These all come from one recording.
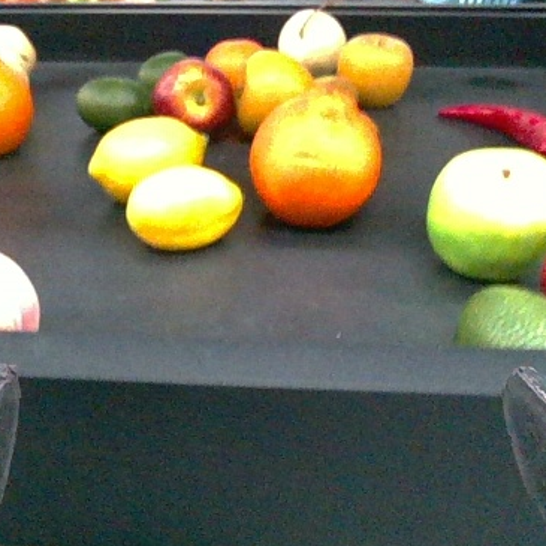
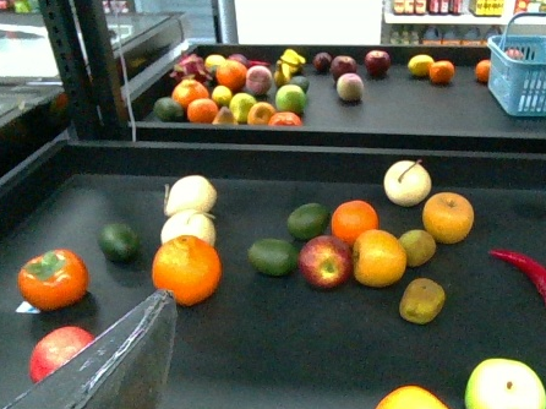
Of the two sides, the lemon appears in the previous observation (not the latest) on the left.
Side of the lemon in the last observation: right.
